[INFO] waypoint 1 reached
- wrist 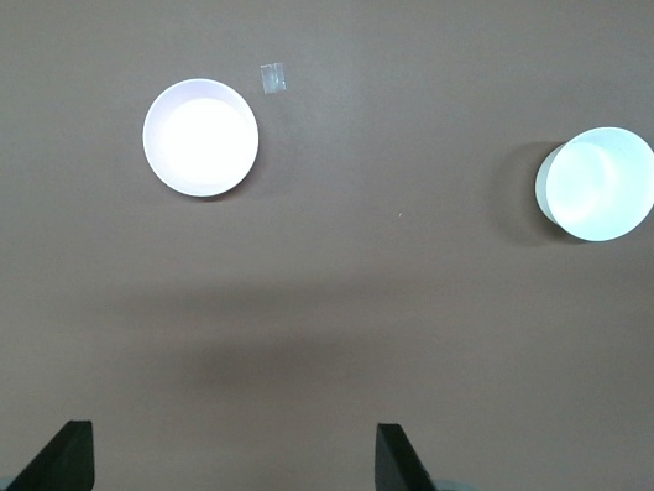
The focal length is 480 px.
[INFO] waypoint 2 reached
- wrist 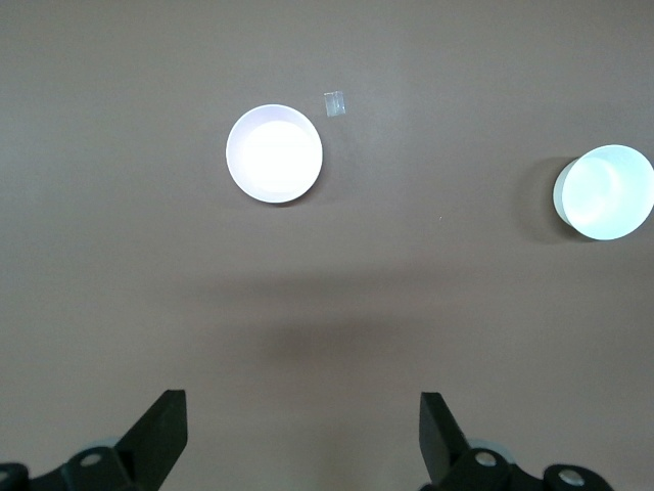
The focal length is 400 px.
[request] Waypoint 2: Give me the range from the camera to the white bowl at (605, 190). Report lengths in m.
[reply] About 0.528 m.
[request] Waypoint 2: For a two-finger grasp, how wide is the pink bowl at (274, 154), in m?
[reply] About 0.126 m.
